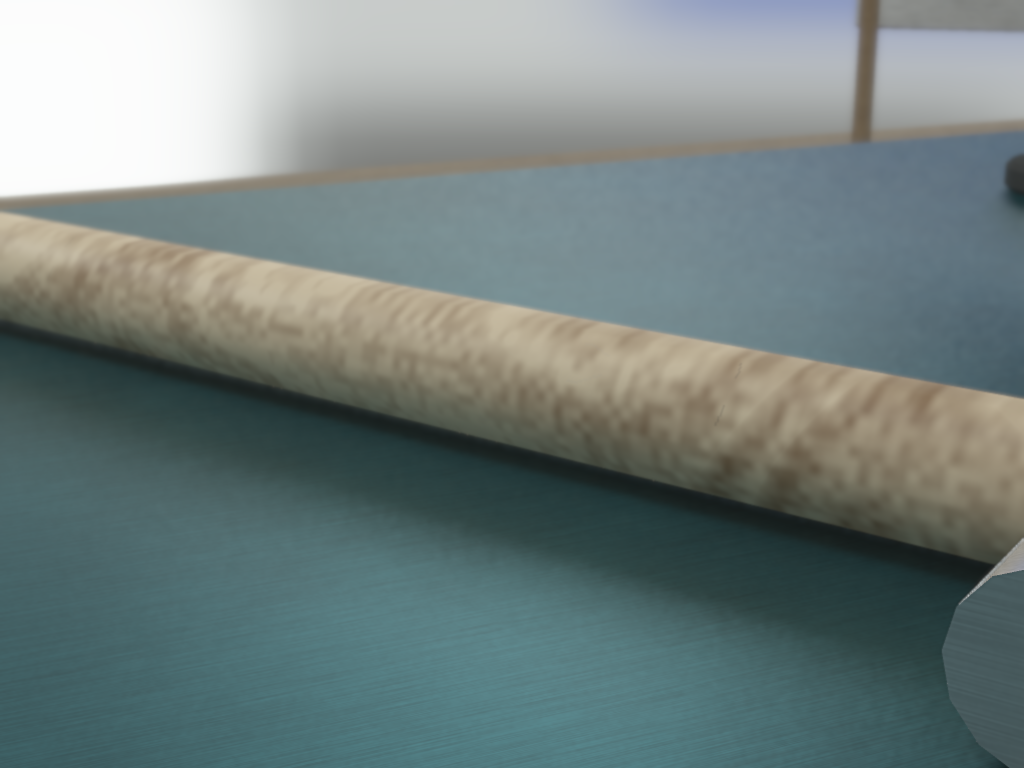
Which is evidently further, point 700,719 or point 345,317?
point 345,317

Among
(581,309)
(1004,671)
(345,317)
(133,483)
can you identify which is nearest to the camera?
(1004,671)

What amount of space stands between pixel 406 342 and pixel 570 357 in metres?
0.034

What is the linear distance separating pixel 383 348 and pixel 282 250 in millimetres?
164

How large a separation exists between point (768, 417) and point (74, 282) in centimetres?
16.3

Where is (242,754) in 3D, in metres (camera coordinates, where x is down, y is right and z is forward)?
(0.043, -0.032, 0.174)

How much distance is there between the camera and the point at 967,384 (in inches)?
12.03

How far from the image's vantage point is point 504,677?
0.191 meters

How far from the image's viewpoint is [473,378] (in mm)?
259

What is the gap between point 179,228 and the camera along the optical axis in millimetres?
455

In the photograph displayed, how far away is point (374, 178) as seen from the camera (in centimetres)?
468.5

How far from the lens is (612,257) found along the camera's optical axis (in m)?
0.416

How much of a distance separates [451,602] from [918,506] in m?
0.069

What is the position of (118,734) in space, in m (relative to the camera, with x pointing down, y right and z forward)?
(0.042, -0.047, 0.179)

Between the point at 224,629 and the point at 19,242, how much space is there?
0.526 feet

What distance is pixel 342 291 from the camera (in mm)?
282

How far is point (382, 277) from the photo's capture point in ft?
1.296

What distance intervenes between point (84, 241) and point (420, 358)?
0.330 ft

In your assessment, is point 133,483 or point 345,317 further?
point 345,317

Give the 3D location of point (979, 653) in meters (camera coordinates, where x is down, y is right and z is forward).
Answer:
(0.030, 0.053, 0.168)

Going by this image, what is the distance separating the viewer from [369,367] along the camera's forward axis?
27.3 cm

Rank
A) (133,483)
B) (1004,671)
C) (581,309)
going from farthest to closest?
(581,309), (133,483), (1004,671)

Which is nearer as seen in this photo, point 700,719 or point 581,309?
point 700,719
